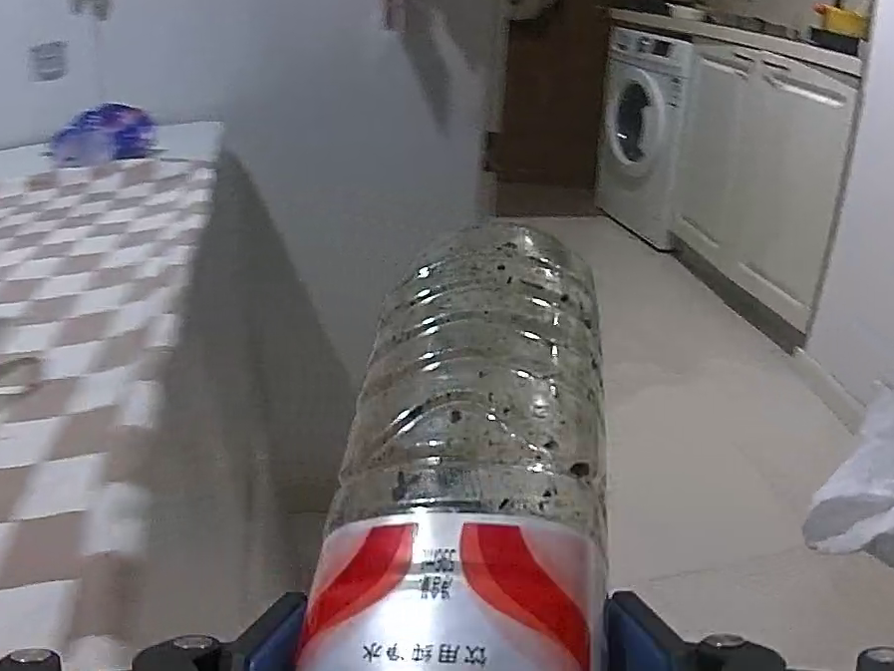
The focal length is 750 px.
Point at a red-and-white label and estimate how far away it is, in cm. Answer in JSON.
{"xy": [452, 641], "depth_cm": 11.1}
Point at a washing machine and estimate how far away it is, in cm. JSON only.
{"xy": [647, 79], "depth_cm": 253.0}
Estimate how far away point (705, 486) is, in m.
1.545
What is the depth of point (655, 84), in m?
2.489
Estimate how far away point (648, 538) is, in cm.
140.3
